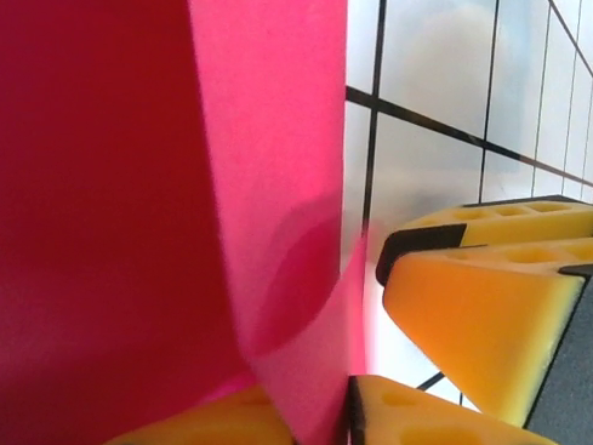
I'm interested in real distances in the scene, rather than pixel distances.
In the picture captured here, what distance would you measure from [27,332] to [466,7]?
18.2 centimetres

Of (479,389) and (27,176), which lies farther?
(479,389)

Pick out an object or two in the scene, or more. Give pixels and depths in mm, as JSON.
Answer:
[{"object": "paper", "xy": [120, 170], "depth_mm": 79}]

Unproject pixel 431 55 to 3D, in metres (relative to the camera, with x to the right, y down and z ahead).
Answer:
(0.046, -0.058, 0.162)

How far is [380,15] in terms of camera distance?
0.442ft

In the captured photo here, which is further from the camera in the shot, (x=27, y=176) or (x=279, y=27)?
(x=279, y=27)

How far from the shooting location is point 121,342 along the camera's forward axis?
0.272 feet

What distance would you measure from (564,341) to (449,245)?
45 mm

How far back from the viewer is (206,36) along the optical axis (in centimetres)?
8.7

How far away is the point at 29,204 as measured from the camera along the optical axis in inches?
2.74

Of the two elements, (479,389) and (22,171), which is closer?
(22,171)

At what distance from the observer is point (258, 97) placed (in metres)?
0.10

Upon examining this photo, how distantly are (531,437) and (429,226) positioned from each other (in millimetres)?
72

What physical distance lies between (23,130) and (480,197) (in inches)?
7.58

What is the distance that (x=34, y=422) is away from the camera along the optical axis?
0.241 ft

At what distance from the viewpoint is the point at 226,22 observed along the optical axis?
90 mm

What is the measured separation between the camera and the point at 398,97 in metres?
0.15

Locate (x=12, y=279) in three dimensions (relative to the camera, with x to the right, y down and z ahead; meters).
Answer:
(-0.040, 0.008, 0.069)
